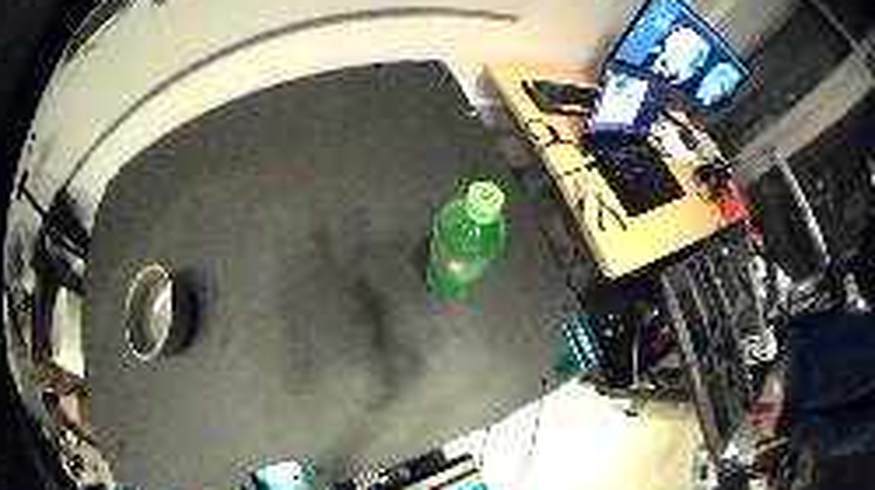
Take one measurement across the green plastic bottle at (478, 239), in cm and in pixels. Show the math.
Physical size ≈ 7.2 cm
Edge pixels: (432, 239), (505, 239)
Size in pixels = 505 - 432 = 73 px
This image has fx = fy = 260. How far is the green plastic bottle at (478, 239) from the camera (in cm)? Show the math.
Depth = focal length · physical size / size in pixels = 260 · 7.2 / 73 = 25.6 cm
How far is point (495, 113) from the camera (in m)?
0.973
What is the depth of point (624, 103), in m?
0.567
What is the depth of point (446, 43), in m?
0.628
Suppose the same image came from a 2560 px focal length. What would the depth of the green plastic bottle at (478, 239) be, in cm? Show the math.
Depth = focal length · physical size / size in pixels = 2560 · 7.2 / 73 = 252.5 cm
